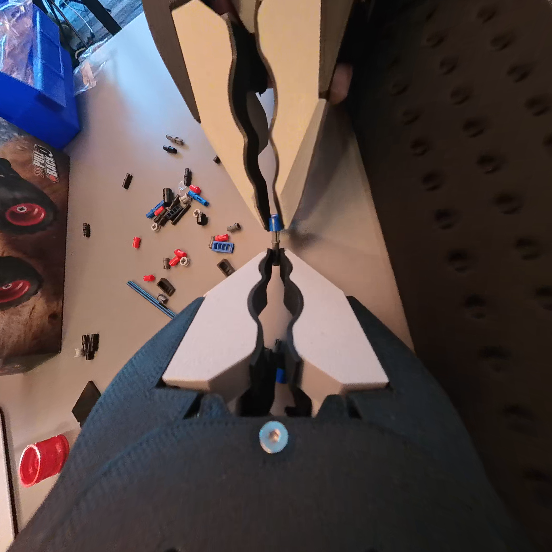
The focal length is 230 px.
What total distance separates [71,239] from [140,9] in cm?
278.7

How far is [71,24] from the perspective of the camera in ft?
6.974

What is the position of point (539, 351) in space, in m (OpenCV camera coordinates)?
(0.103, 0.030, 0.091)

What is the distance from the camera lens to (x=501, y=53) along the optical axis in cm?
11.7

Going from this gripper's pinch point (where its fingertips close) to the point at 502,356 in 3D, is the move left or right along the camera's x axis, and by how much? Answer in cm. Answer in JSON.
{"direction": "right", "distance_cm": 9.3}

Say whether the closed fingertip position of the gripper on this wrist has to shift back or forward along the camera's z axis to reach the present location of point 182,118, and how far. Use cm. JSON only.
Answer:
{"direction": "forward", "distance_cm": 8.5}

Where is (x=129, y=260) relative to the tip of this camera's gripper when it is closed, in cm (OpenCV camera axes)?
(-14.2, 0.1, 7.3)

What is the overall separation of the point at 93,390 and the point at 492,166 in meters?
0.320

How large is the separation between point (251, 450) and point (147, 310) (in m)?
0.189

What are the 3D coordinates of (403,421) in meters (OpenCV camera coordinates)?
(0.031, 0.035, 0.055)

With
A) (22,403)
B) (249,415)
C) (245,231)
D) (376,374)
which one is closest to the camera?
(376,374)

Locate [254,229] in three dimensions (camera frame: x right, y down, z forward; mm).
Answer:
(-17, -35, 177)

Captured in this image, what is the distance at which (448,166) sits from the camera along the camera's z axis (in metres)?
0.117

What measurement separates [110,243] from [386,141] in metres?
0.263

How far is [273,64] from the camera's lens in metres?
0.096

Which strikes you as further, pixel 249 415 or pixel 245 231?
pixel 245 231

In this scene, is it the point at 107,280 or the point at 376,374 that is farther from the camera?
the point at 107,280

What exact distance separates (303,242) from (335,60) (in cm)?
9.2

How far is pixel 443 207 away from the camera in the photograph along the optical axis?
0.115 m

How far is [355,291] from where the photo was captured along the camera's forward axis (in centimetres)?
14.0

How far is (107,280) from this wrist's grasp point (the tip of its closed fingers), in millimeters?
187

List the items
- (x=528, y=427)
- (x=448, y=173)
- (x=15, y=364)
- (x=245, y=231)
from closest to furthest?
(x=528, y=427), (x=448, y=173), (x=245, y=231), (x=15, y=364)

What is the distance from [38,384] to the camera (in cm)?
24.1

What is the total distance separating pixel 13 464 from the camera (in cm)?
22.9

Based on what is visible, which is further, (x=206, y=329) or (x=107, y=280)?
(x=107, y=280)

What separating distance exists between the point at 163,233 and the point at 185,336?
16.7 centimetres

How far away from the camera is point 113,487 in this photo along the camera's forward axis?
42mm
